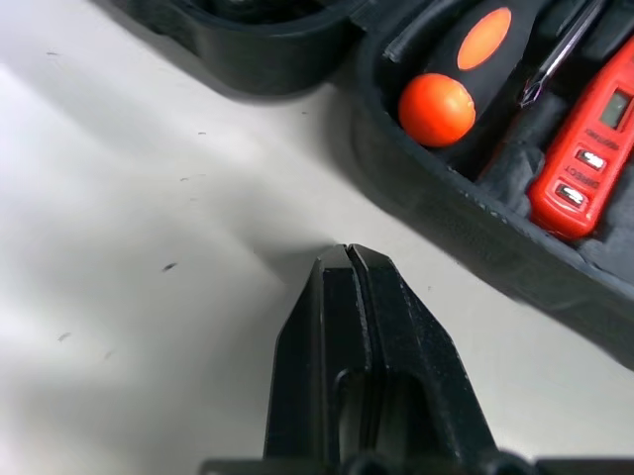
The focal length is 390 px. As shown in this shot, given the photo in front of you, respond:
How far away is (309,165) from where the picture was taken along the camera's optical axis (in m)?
0.11

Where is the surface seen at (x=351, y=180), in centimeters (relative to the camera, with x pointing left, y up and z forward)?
(-1.0, 1.7, 11.3)

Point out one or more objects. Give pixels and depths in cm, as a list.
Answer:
- screwdriver handle [442,108]: 10.1 cm
- orange tester [585,149]: 10.2 cm

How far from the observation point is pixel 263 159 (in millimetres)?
113

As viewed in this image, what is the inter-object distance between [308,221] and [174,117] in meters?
0.05

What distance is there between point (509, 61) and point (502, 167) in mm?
37

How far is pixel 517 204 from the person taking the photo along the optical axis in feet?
0.31

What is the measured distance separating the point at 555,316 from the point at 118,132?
132 millimetres

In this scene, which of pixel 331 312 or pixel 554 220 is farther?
pixel 554 220

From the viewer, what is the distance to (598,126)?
4.16 inches

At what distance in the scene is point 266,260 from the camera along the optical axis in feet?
0.34

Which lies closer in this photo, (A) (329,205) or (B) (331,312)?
(B) (331,312)

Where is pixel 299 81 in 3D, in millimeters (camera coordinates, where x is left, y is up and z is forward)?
(5, 46, 113)

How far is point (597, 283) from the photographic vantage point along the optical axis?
86 millimetres

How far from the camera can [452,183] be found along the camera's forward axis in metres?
0.09

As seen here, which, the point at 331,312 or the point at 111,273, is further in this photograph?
the point at 111,273

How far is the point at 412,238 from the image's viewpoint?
0.362 ft

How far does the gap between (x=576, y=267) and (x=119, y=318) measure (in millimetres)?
106
